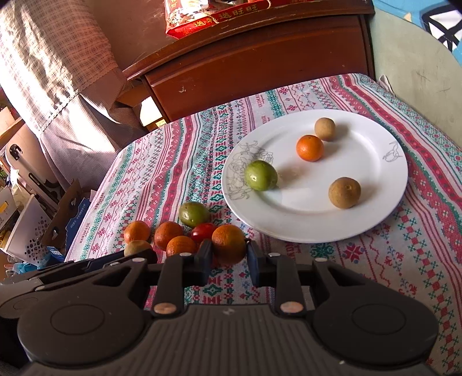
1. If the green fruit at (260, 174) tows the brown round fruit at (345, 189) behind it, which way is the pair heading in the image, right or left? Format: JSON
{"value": "left"}
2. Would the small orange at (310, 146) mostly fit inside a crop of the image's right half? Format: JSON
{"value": "yes"}
